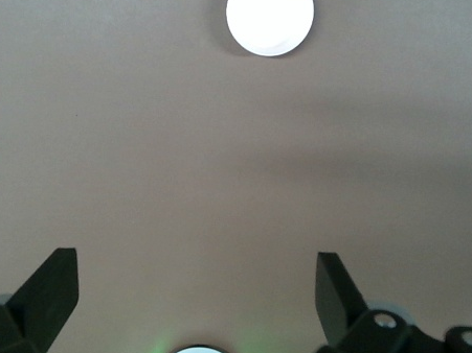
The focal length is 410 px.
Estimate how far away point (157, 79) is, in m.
0.624
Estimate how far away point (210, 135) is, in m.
0.639
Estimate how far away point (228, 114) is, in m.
0.633
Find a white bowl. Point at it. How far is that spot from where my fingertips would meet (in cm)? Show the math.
Where the fingertips would meet: at (197, 275), depth ~ 16.4 cm
White bowl: at (269, 3), depth ~ 59.3 cm
Ahead = object depth - fingertip depth = 59.3 - 16.4 = 42.9 cm
Right of the fingertips ~ 7.8 cm
Down from the fingertips ~ -23.6 cm
Straight-line distance = sqrt(ahead**2 + right**2 + down**2) = sqrt(42.9**2 + 7.8**2 + (-23.6)**2) = 49.6 cm
